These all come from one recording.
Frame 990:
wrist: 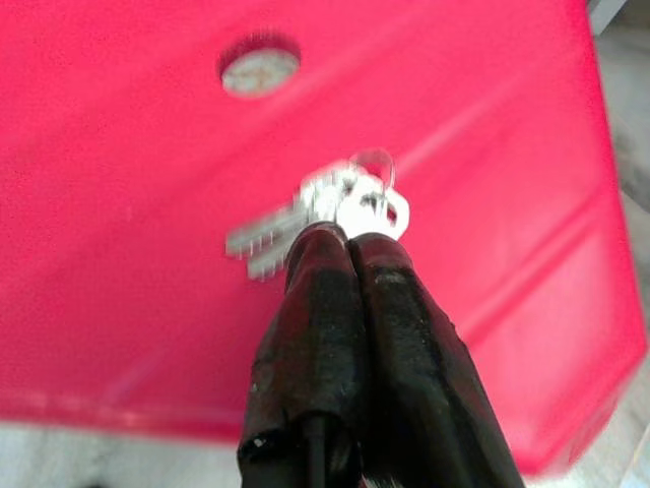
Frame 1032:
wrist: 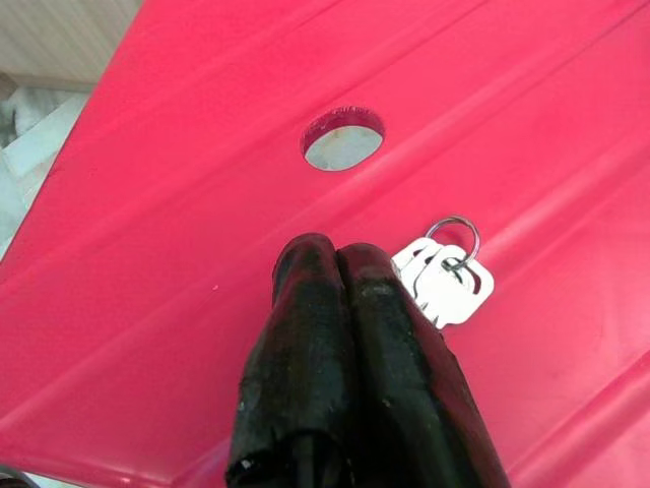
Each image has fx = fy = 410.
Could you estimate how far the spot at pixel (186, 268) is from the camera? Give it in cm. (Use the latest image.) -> 14.4cm
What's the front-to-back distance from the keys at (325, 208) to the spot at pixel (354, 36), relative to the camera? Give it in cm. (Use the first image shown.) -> 2.2cm
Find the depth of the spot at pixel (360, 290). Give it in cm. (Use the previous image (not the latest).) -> 6.8cm
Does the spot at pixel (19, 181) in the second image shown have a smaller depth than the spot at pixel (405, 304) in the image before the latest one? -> No
